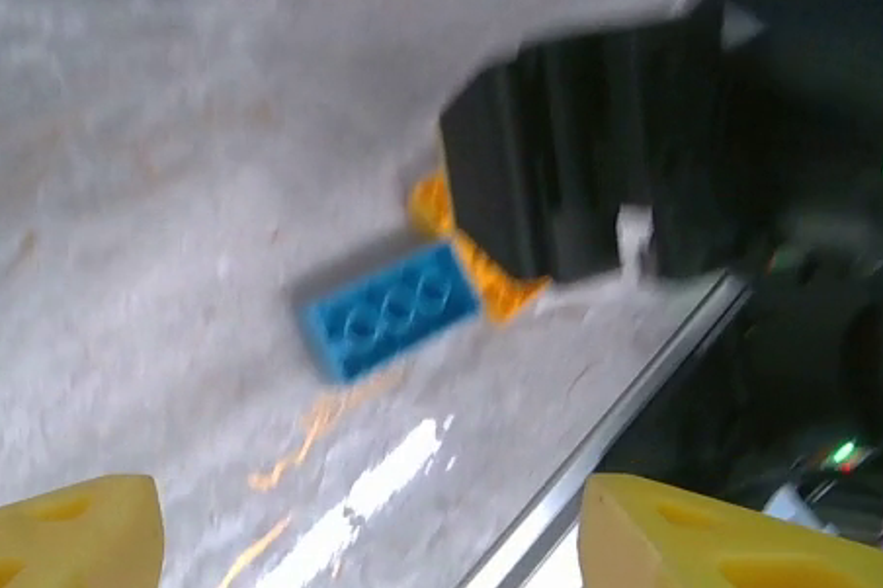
Operator: Can you tell how far the blue brick near (387, 307) is from the camera? Reply in plain English.
Robot: Looks like 11.2 inches.
Operator: narrower than 0.51 inches, the blue brick near (387, 307)? Yes or no?
Robot: No
Operator: What is the longest dimension of the blue brick near (387, 307)? Reply in plain English.
Robot: 2.6 inches or so.
